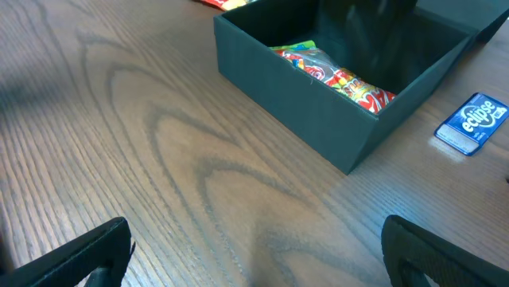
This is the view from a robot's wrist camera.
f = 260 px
1. Which direction, right or left, would you tug the blue packet at (465, 131) to get it farther from the middle of the image?
right
2. A scan reads the image's pixels row by row starting from the top. Which does it reach first, the lid or the blue packet at (465, 131)?
the lid
